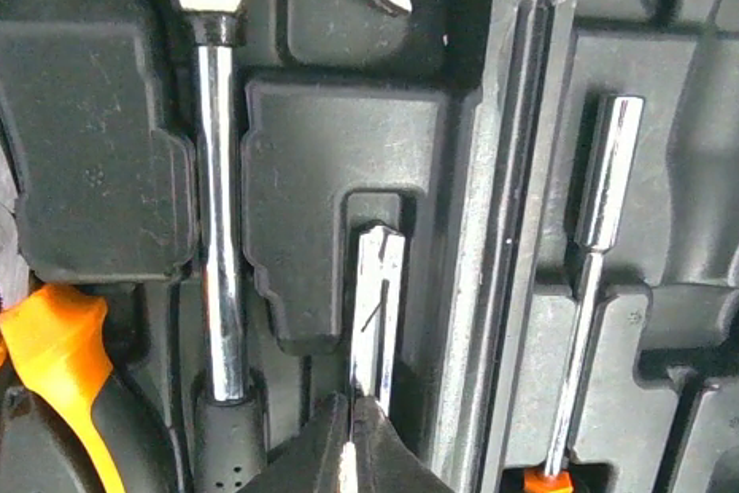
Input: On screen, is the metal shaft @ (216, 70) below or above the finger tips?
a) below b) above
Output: b)
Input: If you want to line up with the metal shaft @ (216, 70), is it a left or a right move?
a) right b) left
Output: b)
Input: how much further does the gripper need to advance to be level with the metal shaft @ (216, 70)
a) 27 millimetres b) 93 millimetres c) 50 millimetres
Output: a)
